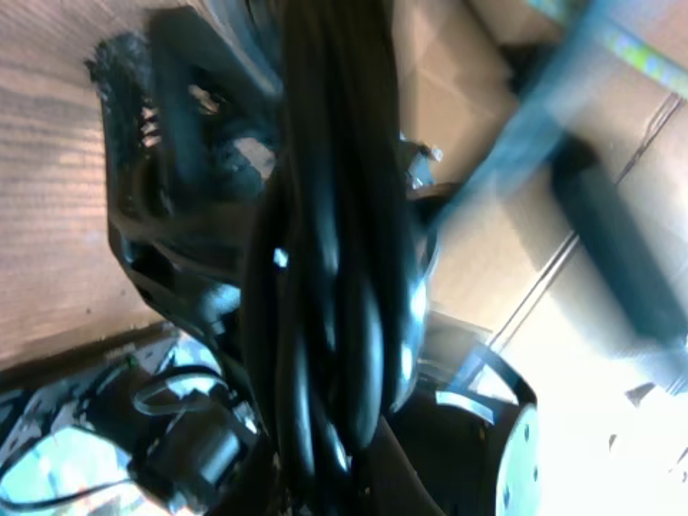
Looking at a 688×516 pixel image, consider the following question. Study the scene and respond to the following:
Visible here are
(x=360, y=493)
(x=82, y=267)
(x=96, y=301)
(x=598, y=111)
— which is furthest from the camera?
(x=598, y=111)

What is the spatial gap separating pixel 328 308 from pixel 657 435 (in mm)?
1060

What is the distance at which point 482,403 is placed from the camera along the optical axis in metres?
0.180

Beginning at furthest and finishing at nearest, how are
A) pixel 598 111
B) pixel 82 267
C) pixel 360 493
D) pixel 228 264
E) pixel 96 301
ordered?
pixel 598 111 → pixel 96 301 → pixel 82 267 → pixel 228 264 → pixel 360 493

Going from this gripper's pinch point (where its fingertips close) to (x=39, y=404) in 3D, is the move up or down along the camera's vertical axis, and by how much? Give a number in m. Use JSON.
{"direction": "down", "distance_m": 0.071}

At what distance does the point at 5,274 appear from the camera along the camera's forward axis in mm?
258

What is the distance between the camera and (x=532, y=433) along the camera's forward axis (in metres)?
0.182

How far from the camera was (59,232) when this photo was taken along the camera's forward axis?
0.278 metres

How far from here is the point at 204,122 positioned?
0.425 ft

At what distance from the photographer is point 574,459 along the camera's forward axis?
0.908 meters

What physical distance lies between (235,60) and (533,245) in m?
0.867

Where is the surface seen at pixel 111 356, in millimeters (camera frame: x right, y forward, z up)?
(-201, 397, -85)

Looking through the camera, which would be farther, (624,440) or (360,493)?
(624,440)

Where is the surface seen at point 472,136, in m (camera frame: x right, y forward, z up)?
(0.248, 0.906, 0.235)

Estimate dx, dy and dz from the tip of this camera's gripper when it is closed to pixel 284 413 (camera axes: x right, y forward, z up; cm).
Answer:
(-0.7, -2.2, 0.9)

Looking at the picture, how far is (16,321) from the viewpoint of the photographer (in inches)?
11.51

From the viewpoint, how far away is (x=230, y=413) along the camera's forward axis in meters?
0.378

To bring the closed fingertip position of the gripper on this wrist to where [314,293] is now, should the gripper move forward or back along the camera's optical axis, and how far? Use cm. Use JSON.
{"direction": "back", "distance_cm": 1.9}

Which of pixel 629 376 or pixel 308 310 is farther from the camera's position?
pixel 629 376

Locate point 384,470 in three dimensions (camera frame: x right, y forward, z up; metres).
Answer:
(0.006, 0.064, -0.030)

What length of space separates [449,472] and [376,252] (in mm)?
122

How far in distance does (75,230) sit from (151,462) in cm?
18.1

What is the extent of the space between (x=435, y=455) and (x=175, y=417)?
26.7 cm

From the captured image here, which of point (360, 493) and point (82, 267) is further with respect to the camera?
point (82, 267)

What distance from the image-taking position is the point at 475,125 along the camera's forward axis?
0.905 meters

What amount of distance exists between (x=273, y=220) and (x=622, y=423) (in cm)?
103.3

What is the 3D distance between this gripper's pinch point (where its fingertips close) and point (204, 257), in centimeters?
5.9
